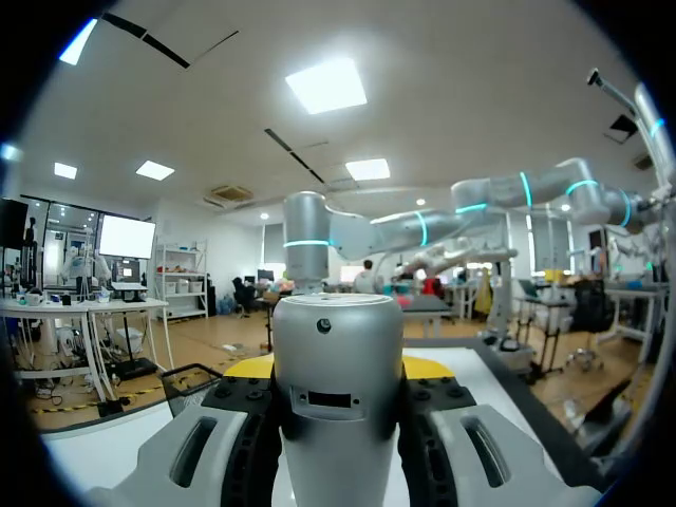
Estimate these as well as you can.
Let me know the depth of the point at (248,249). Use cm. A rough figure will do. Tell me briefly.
In camera coordinates, the point at (248,249) has a depth of 594 cm.

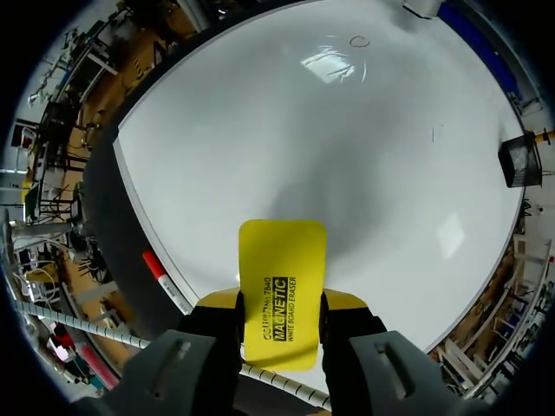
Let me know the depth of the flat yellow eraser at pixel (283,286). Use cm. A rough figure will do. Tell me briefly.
In camera coordinates, the flat yellow eraser at pixel (283,286) has a depth of 9 cm.

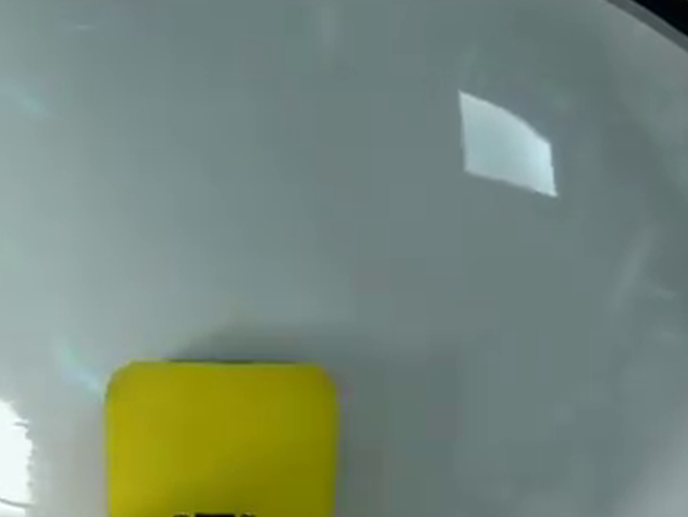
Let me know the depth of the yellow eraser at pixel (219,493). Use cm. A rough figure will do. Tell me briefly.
In camera coordinates, the yellow eraser at pixel (219,493) has a depth of 8 cm.

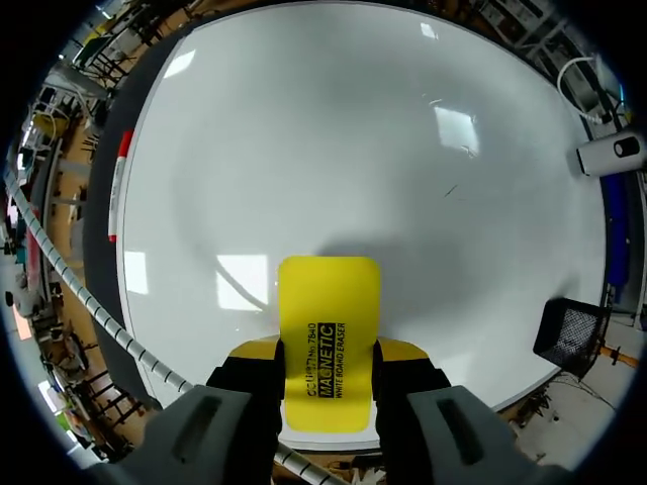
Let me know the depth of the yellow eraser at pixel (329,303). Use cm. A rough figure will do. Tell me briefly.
In camera coordinates, the yellow eraser at pixel (329,303) has a depth of 9 cm.

